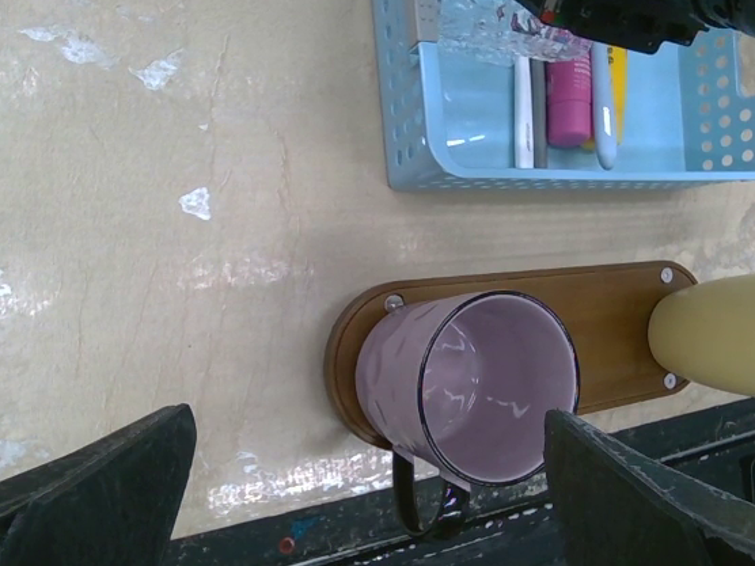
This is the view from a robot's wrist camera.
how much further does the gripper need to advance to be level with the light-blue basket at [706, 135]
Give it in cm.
Only counting the approach direction, the light-blue basket is forward of the fingertip plane by 33.1 cm.
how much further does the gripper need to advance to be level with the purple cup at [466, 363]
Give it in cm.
Only counting the approach direction, the purple cup is forward of the fingertip plane by 13.1 cm.
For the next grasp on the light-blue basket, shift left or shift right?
Horizontally, the light-blue basket is offset from the gripper to the right.
